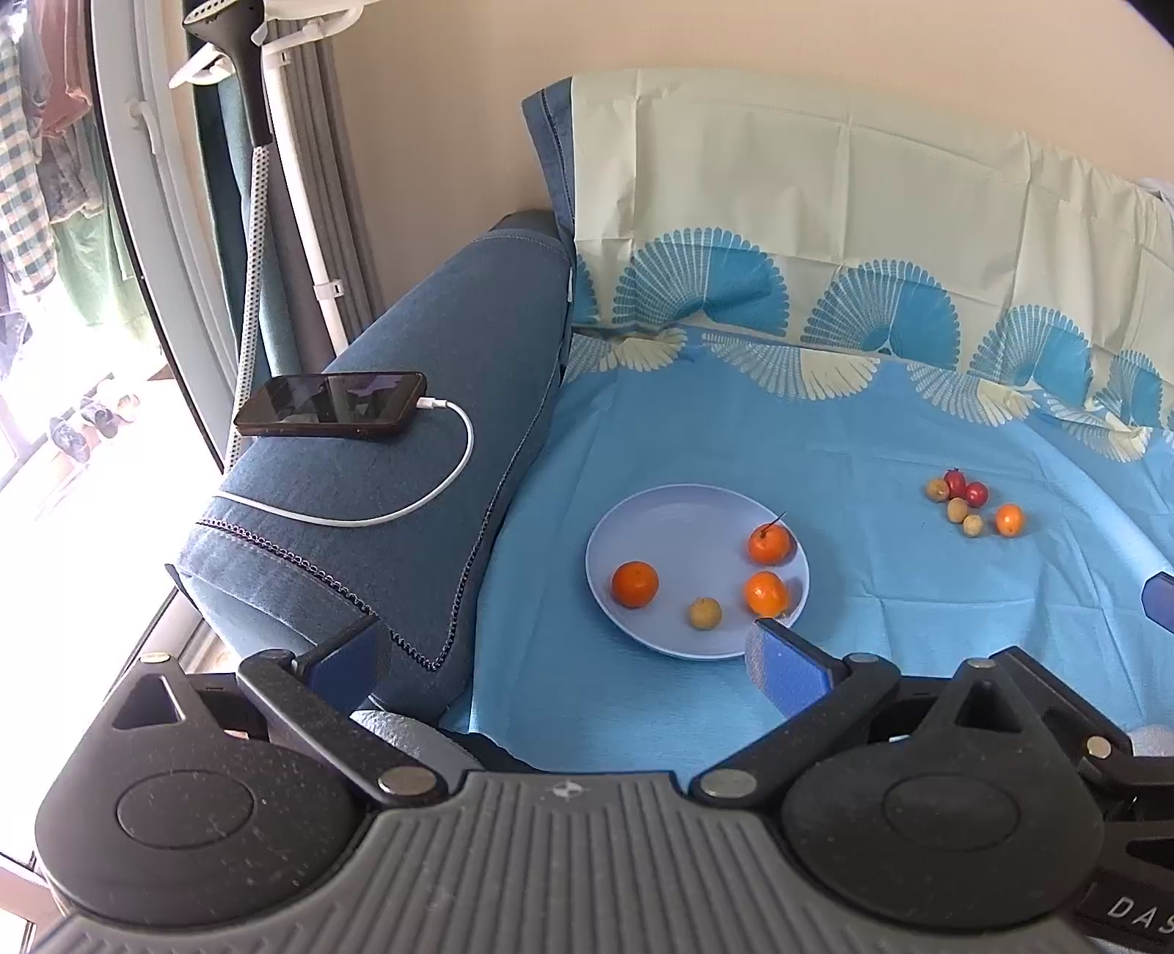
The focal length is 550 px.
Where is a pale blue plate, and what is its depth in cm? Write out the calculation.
Pixel: (683, 514)
Opposite edges: (585, 556), (809, 587)
Apparent span = √((809 − 585)² + (587 − 556)²) = 226 px
Physical span ≈ 20.1 cm
Distance from the camera = focal length × physical span / apparent span = 550 × 20.1 / 226 = 48.9 cm
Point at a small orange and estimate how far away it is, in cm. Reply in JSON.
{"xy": [1010, 519], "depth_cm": 46.8}
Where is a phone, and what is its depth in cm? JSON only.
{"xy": [332, 415], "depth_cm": 39.5}
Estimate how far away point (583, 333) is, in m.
0.792
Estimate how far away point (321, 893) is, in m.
0.039
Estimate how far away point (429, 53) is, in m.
0.729
